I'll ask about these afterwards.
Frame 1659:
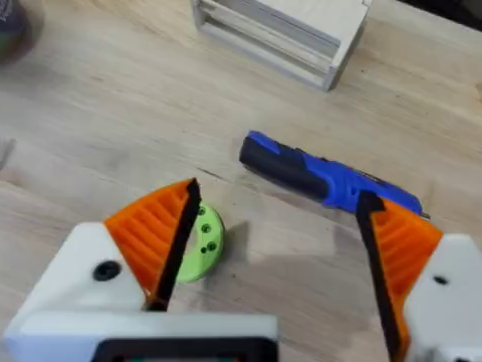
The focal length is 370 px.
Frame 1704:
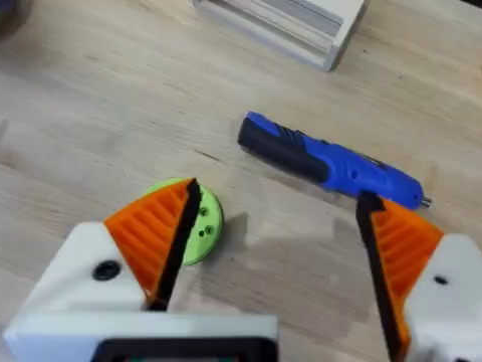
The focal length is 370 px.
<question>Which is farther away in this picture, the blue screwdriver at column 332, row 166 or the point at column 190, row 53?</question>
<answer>The point at column 190, row 53.</answer>
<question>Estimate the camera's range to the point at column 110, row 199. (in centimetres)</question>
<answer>39.7 cm.</answer>
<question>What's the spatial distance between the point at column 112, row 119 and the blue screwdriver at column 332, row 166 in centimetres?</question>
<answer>24.4 cm.</answer>
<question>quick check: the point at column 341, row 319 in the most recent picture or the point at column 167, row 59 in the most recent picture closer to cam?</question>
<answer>The point at column 341, row 319 in the most recent picture.</answer>
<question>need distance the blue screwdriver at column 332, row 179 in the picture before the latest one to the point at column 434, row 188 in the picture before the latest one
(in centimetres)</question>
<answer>13.9 cm.</answer>
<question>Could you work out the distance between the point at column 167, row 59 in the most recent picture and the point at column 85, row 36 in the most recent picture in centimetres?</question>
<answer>9.7 cm.</answer>
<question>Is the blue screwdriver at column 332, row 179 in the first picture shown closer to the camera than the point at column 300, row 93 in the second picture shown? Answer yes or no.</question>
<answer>Yes.</answer>
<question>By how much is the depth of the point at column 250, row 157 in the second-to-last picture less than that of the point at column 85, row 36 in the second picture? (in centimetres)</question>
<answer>6.1 cm.</answer>
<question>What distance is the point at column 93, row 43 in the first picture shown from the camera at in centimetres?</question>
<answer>45.7 cm.</answer>
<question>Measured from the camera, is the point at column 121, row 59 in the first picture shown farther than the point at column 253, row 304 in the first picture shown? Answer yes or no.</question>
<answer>Yes.</answer>
